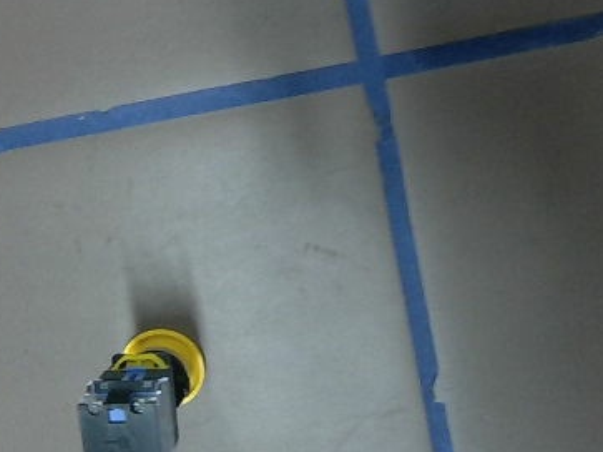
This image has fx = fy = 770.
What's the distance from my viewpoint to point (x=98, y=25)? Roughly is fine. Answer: 13 inches
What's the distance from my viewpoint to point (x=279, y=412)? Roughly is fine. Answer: 15 inches
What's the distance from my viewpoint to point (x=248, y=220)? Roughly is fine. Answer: 14 inches
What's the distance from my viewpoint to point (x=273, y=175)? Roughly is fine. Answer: 14 inches
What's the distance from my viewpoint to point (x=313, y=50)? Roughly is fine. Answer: 13 inches
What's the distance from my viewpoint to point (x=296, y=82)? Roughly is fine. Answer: 13 inches
